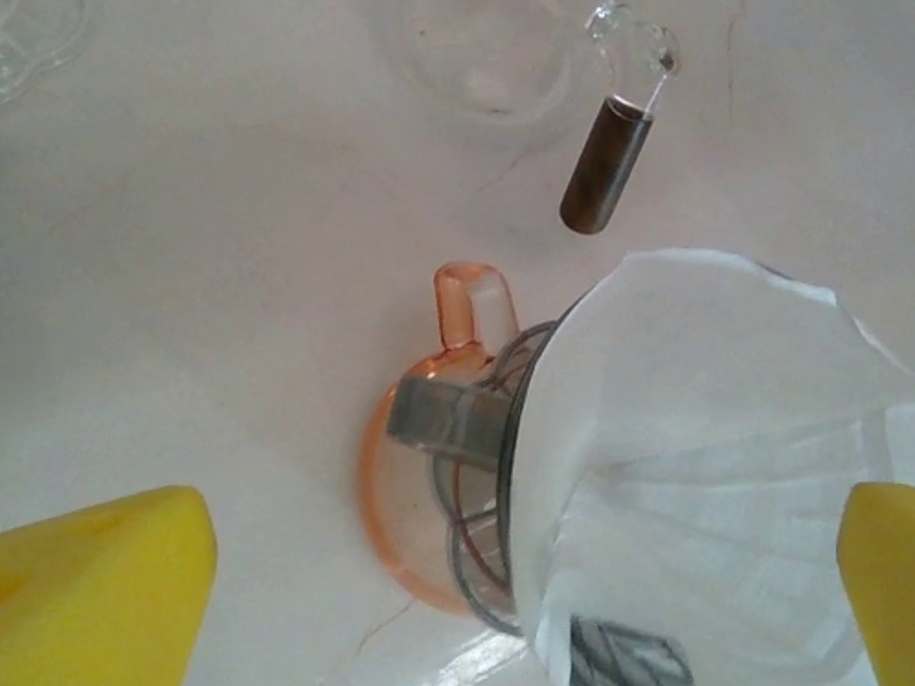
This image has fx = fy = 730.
### How far would the fingers have to move in a straight line to touch the coffee filter at (x=734, y=457)? Measure in cm.
10.1 cm.

### Looking down from my wrist, is the orange handle at (x=473, y=311) off to my left? Answer yes or no.
Yes.

### Along the gripper's pointing direction, how far is the fingertip plane from the orange handle at (x=473, y=311)? Measure in cm.
18.1 cm.

